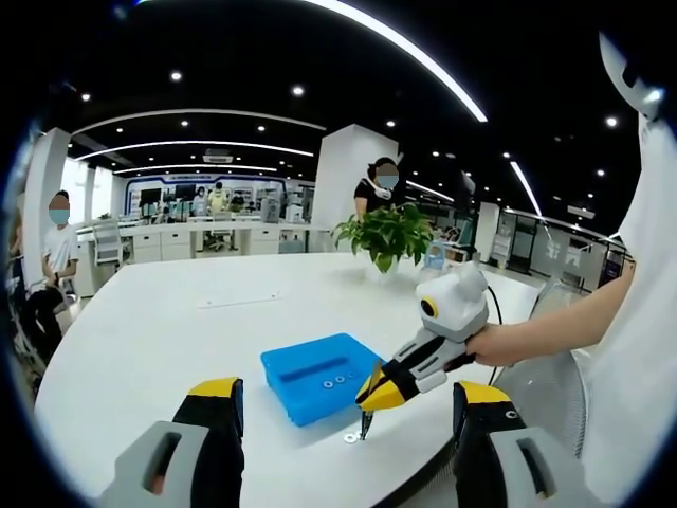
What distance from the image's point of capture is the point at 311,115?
2.920 metres

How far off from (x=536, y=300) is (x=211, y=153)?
6.546 m

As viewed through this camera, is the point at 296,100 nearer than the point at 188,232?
No

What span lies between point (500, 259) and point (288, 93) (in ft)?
19.581

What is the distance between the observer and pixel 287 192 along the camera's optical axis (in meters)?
5.441

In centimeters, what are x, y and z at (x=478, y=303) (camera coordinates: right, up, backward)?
(13.9, -3.1, -21.6)

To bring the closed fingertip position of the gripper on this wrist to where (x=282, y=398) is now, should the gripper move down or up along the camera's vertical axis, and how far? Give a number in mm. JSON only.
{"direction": "down", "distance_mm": 101}

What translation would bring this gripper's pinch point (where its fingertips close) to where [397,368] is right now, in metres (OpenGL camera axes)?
(0.049, -0.051, -0.126)

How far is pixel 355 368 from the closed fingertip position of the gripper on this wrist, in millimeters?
284

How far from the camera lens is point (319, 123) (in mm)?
3183

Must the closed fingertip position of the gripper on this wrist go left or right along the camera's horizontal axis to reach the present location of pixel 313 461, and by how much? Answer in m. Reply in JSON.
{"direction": "left", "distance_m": 0.049}

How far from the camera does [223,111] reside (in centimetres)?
236.4

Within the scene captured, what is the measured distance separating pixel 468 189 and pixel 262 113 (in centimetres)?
328.5

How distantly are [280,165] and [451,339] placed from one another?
20.294 feet

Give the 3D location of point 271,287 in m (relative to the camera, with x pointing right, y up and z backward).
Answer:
(-0.274, -0.042, -0.723)

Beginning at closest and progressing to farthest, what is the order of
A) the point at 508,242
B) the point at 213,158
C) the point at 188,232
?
1. the point at 188,232
2. the point at 213,158
3. the point at 508,242

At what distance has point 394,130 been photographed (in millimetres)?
3057

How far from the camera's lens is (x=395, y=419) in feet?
0.896

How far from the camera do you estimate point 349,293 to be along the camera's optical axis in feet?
2.505

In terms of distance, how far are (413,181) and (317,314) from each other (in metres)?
5.060

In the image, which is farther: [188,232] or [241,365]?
[188,232]

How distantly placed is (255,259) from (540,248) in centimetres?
623.4

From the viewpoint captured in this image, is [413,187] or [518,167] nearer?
[518,167]

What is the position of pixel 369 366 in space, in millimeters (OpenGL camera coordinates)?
(30, -155, -353)

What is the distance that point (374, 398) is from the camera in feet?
0.694

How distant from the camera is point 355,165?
3.097 meters

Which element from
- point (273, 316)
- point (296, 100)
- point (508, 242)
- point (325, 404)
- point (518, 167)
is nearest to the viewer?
point (325, 404)
